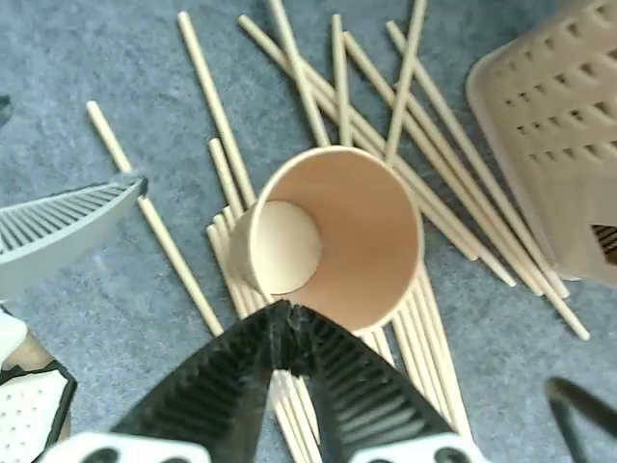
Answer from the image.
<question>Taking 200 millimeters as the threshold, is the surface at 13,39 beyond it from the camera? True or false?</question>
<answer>true</answer>
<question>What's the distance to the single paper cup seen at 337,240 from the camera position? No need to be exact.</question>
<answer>245 millimeters</answer>
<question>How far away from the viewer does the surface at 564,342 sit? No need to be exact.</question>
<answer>269 millimeters</answer>
